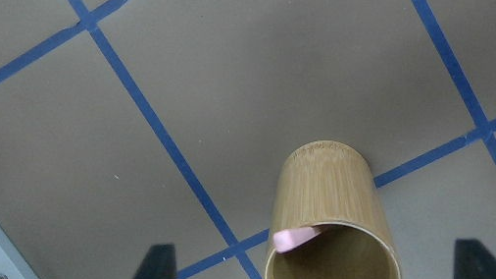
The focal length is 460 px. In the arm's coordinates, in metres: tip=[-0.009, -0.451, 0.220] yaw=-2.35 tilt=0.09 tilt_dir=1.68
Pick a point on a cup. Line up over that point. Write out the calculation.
Cup: pixel (340, 277)
Going straight down, the gripper lands at: (308, 107)
Gap right in the image ≈ 0.021 m
Gap up in the image ≈ -0.105 m
Image right, in the arm's axes = (cos(yaw), sin(yaw)) = (cos(-2.35), sin(-2.35)) = (-0.703, -0.711)
Image up, in the arm's axes = (-sin(yaw), cos(yaw)) = (0.711, -0.703)
Move = gap right * image right + gap up * image up = 0.021 * (-0.703, -0.711) + (-0.105) * (0.711, -0.703) = (-0.089, 0.059) m
Goal = tip + move = (-0.009, -0.451) + (-0.089, 0.059) = (-0.098, -0.392) m
Length of the move = sqrt((-0.089)^2 + 0.059^2) = 0.107 m
Lined up before the move (within 0.02 m)? 0.107 >= 0.02, so no
